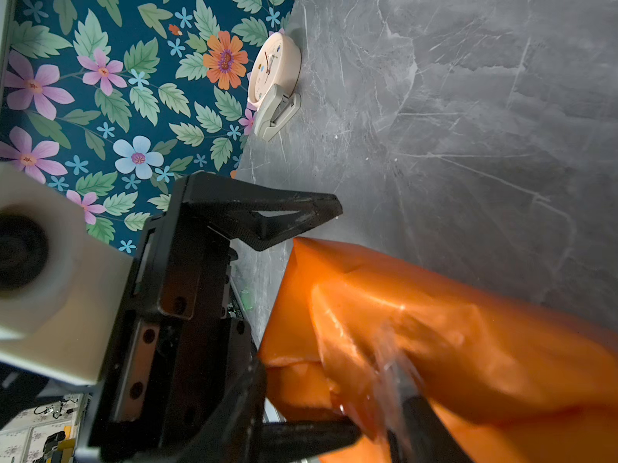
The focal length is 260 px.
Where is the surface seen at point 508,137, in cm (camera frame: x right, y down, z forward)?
(14.7, -6.5, 18.5)

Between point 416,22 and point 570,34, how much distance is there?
144 millimetres

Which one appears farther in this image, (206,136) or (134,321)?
(206,136)

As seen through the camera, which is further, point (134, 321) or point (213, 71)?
point (213, 71)

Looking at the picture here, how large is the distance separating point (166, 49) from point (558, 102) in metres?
0.649

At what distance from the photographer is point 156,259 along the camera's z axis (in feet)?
0.433

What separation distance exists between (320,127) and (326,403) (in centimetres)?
32.9

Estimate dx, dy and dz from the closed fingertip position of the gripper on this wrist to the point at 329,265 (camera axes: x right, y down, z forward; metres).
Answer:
(0.006, -0.034, 0.022)

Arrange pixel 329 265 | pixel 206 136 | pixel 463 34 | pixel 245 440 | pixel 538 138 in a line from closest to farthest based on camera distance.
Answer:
pixel 245 440, pixel 329 265, pixel 538 138, pixel 463 34, pixel 206 136

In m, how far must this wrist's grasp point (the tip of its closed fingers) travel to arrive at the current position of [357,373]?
0.014

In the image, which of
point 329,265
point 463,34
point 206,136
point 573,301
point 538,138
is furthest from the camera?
point 206,136

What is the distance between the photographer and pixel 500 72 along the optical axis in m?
0.195

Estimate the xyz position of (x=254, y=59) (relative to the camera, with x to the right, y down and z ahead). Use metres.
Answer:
(-0.127, -0.383, 0.613)

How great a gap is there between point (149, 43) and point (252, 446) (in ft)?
2.198

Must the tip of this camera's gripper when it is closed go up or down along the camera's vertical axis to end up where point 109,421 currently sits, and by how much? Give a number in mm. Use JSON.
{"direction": "down", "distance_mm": 24}

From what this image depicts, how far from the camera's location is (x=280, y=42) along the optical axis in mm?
434

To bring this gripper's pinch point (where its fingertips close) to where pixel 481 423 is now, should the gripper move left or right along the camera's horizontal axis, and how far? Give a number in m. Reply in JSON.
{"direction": "right", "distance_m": 0.047}

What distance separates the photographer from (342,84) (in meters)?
0.344

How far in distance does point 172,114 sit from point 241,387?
654mm

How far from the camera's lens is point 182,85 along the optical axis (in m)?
0.577

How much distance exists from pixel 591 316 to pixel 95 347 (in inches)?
9.92

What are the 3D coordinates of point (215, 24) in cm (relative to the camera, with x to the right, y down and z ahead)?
(-19.9, -41.4, 55.2)

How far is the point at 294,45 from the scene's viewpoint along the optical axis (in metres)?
0.444

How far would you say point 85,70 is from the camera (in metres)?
0.497

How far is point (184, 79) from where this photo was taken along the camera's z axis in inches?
22.54

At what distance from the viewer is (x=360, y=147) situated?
30.0 centimetres
